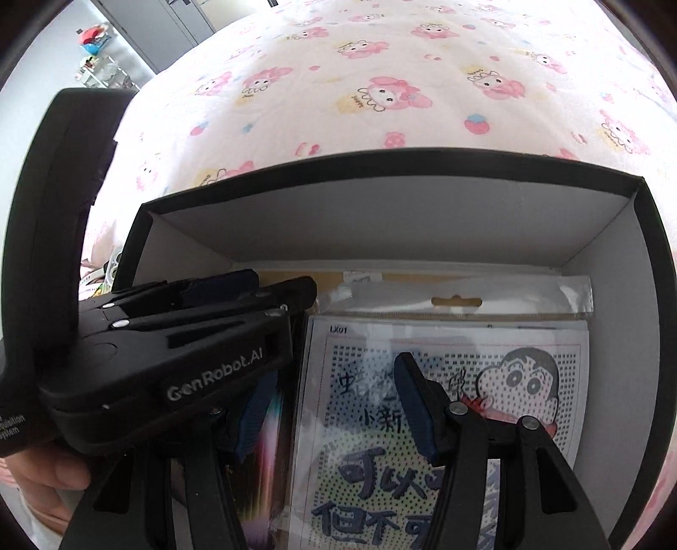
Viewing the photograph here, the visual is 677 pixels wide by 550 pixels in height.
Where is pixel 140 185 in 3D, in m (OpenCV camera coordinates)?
(-0.306, -0.164, 0.301)

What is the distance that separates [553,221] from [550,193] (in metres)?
0.023

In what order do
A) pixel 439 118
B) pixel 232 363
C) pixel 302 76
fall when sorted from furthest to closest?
pixel 302 76 → pixel 439 118 → pixel 232 363

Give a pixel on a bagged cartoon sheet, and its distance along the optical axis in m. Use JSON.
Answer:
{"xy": [508, 381], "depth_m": 0.102}

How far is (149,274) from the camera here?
0.486 feet

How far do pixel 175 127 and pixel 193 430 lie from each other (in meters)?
0.469

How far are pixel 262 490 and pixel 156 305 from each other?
12.8 cm

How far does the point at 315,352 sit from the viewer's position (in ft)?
0.462

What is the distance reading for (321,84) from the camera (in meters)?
0.253

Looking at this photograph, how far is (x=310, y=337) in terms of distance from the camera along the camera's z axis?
0.144m

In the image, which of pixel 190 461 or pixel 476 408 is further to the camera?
pixel 476 408

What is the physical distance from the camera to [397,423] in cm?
11.7

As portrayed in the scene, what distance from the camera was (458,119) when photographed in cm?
19.5

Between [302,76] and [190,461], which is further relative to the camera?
[302,76]

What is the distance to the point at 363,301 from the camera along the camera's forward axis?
0.480 feet

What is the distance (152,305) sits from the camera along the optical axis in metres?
0.124

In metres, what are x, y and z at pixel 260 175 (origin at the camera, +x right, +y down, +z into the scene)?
(-0.034, -0.052, 0.107)

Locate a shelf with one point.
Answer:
[97,55]

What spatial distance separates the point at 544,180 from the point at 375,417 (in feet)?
0.447
